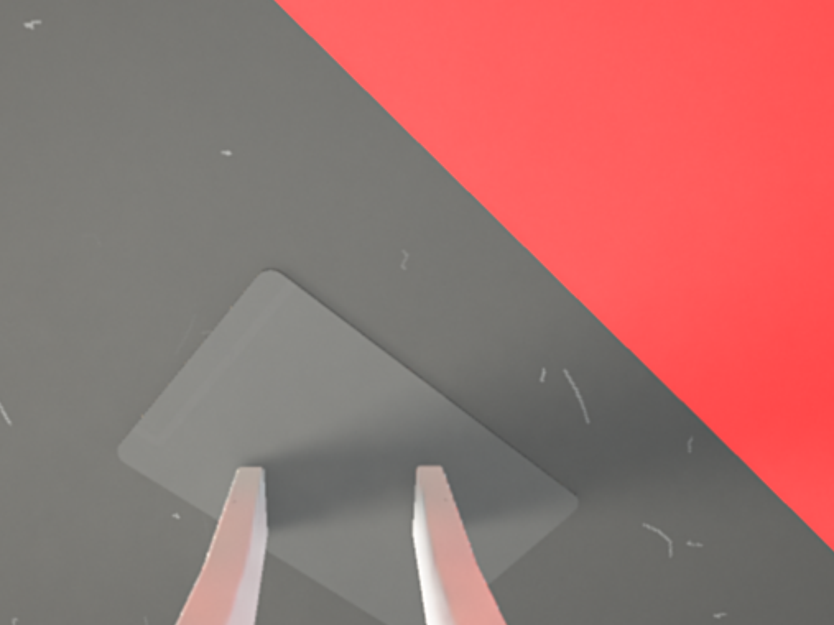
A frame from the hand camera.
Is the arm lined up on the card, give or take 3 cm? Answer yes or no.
Yes.
